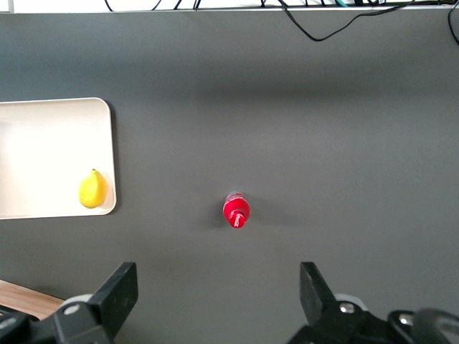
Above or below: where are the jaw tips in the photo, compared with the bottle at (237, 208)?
below

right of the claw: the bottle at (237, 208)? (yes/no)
yes

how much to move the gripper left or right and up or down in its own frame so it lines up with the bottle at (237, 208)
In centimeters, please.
1.5 centimeters to the right / 4.8 centimeters down

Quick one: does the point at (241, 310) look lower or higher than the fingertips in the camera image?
lower

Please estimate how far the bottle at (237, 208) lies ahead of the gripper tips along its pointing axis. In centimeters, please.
about 31.4 centimeters

